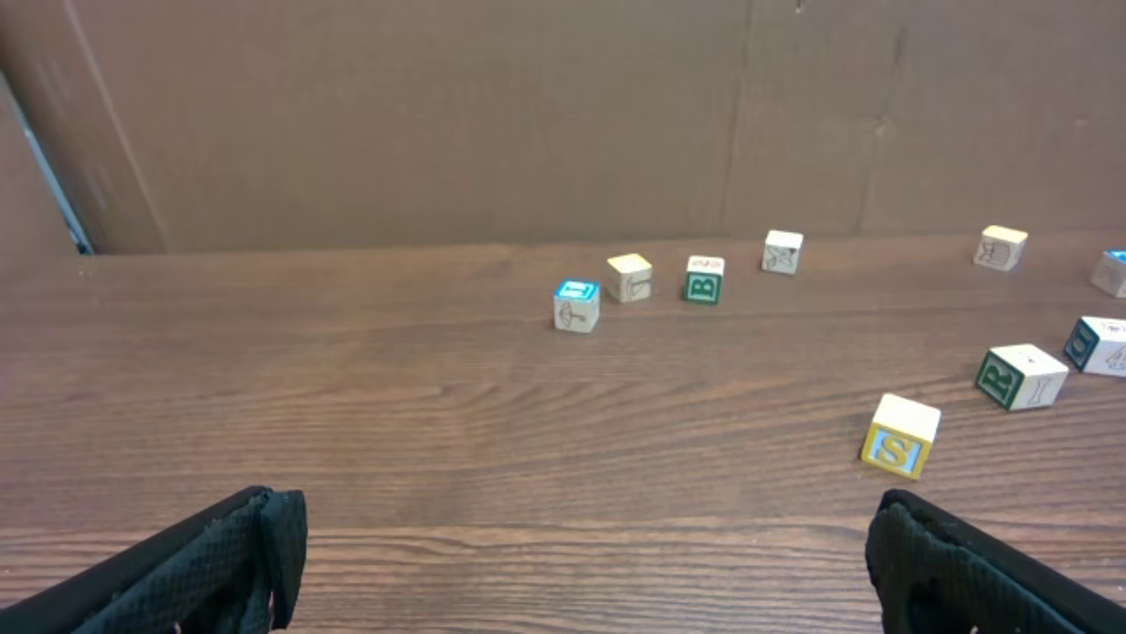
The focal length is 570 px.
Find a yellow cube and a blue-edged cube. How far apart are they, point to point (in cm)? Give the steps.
Yellow cube: at (905, 421), depth ≈ 31.4 cm
Blue-edged cube: at (576, 293), depth ≈ 45.3 cm
Difference in the image plane ≈ 19.5 cm
Depth difference = 45.3 - 31.4 = 13.9 cm
Distance = √(difference in the image plane² + depth difference²) = √(19.5² + 13.9²) = 23.9 cm
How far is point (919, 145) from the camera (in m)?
0.575
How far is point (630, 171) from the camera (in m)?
0.601
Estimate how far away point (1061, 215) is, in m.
0.610
